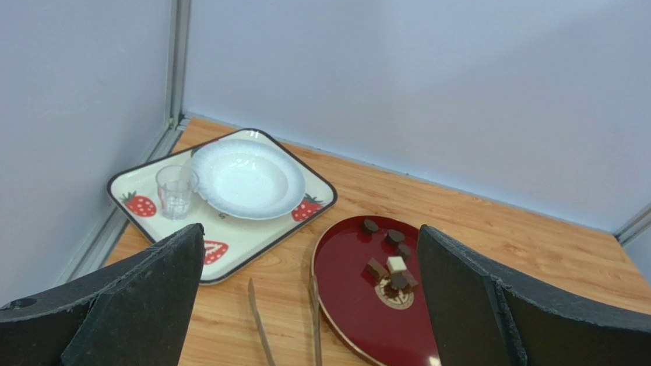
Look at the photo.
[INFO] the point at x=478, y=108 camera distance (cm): 82.0
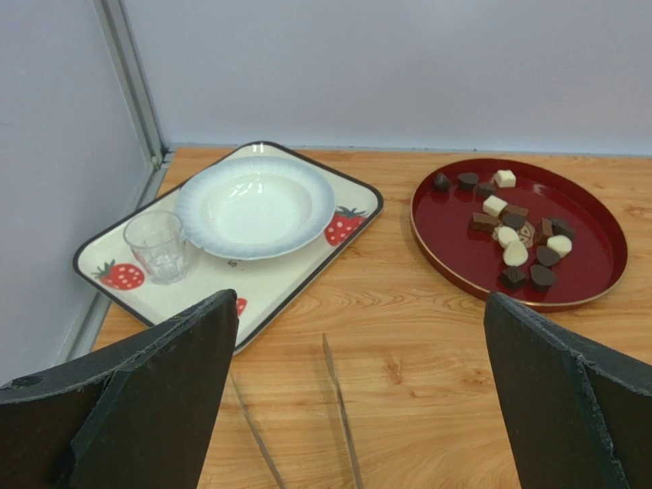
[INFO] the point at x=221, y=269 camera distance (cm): 56.3
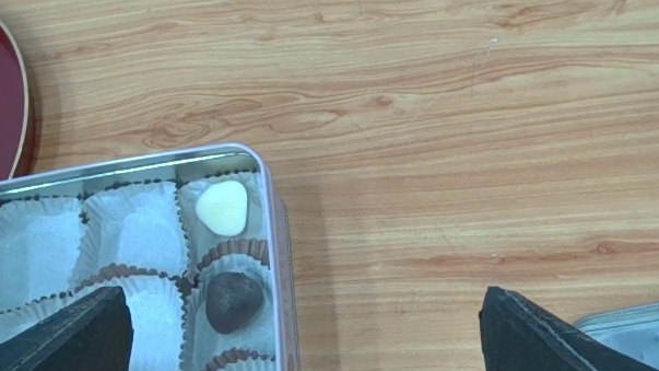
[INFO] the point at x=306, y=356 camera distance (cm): 38.7
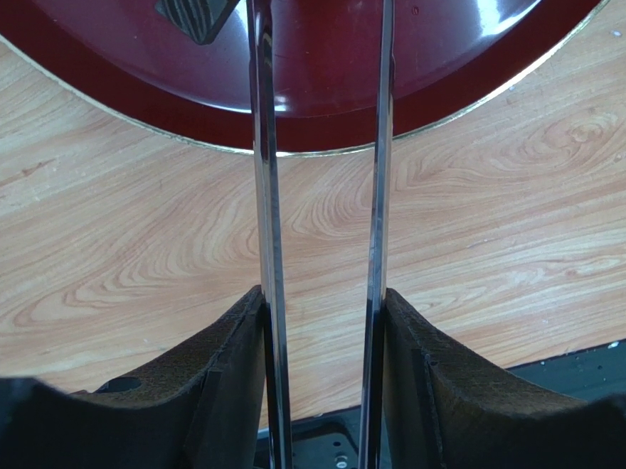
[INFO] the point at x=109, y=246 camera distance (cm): 27.4
